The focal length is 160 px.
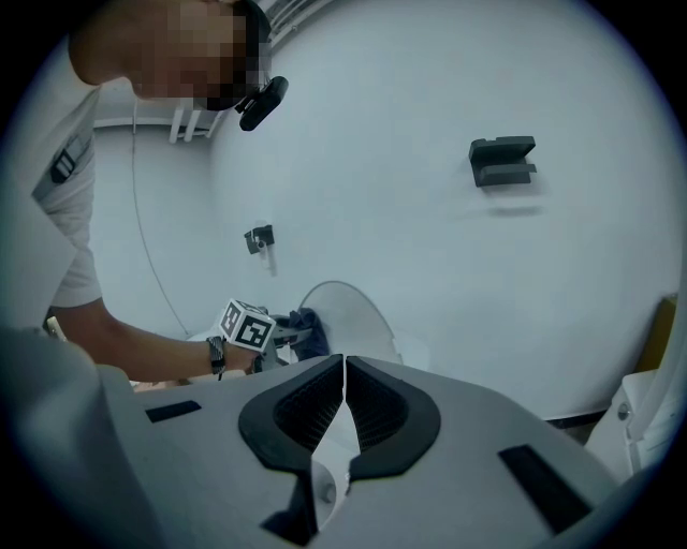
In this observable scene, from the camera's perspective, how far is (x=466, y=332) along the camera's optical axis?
452 mm

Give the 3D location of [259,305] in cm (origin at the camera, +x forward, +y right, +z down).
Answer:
(119.3, -68.9, 22.3)

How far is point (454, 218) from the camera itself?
403 mm

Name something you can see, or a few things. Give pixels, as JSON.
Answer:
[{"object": "lid", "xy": [350, 316]}]

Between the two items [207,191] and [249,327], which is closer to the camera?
[249,327]

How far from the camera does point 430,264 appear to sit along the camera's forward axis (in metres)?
0.473

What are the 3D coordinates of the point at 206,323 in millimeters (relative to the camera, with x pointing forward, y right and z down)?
(1323, -1420, 473)

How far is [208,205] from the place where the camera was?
52.79 inches

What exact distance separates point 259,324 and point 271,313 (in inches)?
37.92

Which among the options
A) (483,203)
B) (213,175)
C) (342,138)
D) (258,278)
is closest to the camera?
(483,203)

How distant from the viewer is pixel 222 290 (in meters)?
1.467

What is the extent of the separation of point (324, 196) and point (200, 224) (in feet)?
5.128

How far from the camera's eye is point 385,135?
1.423 ft

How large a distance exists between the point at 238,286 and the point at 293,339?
4.429ft

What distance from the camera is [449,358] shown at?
0.501m

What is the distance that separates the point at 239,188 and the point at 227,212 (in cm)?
33.7

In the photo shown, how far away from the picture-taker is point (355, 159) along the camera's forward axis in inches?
20.23

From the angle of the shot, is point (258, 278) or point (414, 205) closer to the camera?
point (414, 205)
